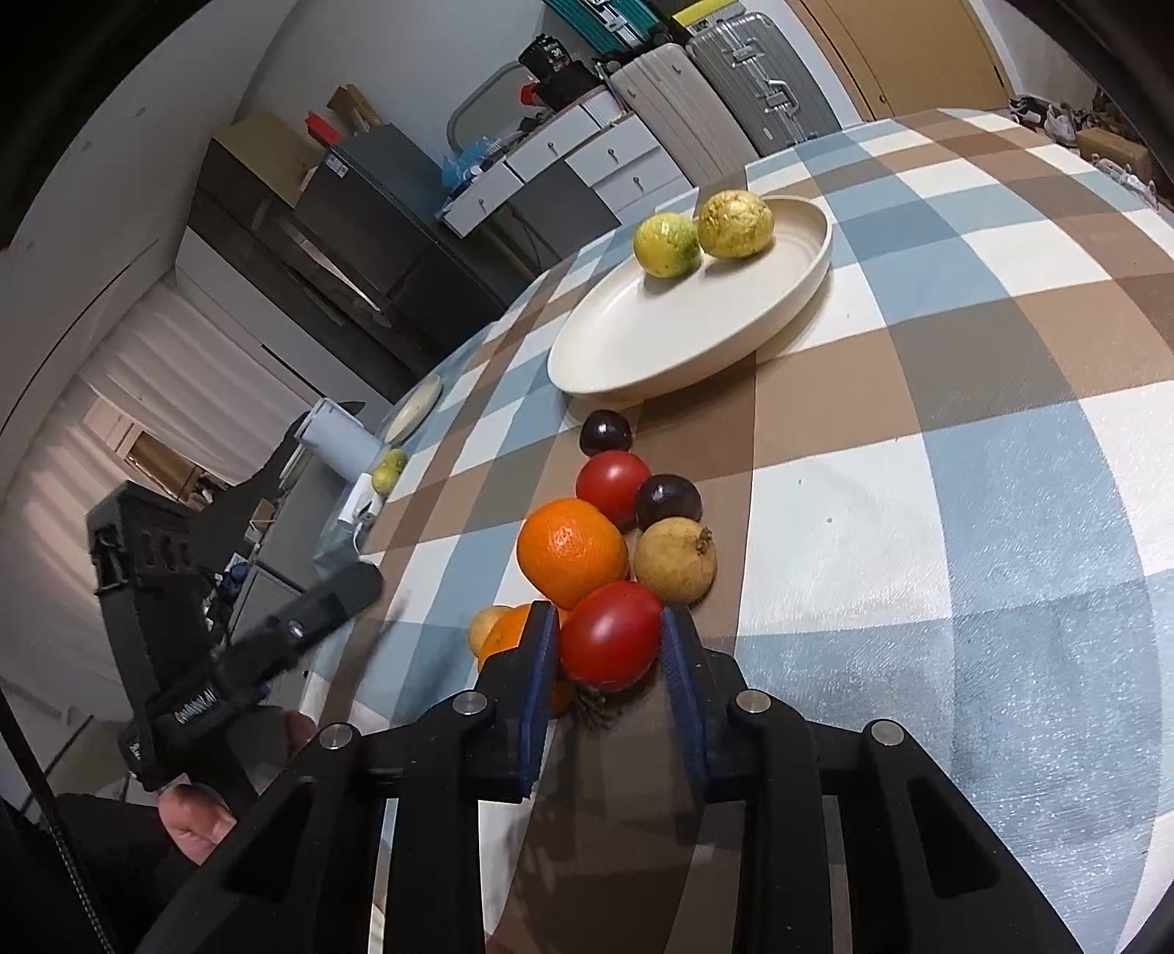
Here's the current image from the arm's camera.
is the tomato at pixel <609, 641> farther from the camera than the cream plate at pixel <642, 336> or closer? choose one please
a: closer b: farther
a: closer
On the screen, which way vertically is the cream plate at pixel <642, 336> from the tomato at pixel <609, 641>? Up or down?
a: up b: down
a: up
Depth from the camera, the cream plate at pixel <642, 336> as reference: is the dark plum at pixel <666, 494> farther or closer?
a: farther b: closer
b: closer
is a 0.6 inches opening between the fingers too small for the tomato at pixel <609, 641>?
a: Yes b: No
a: Yes
Which direction on screen, down or up, brings the cream plate at pixel <642, 336> to the dark plum?
a: up b: down
b: down
